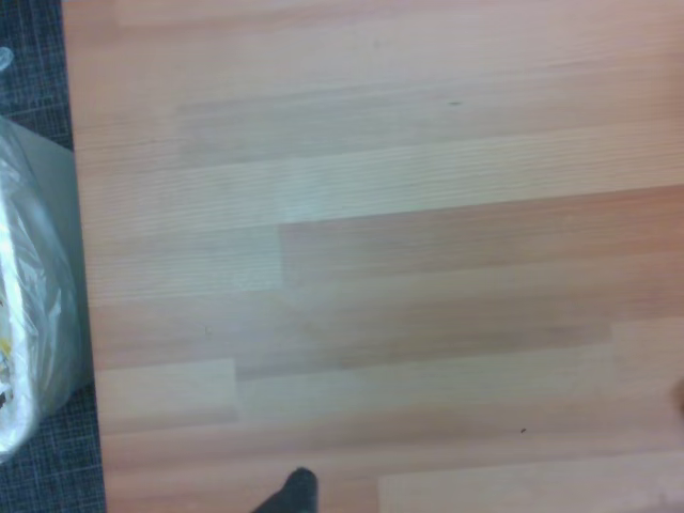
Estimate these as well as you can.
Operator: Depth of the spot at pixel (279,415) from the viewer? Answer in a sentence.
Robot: I'd say 0.403 m.
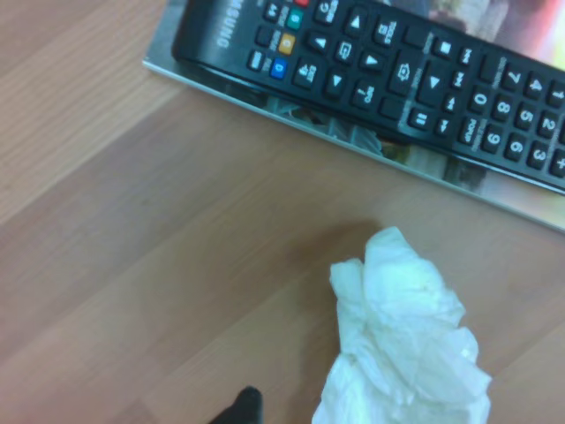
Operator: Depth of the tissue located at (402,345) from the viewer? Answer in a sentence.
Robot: I'd say 0.191 m.
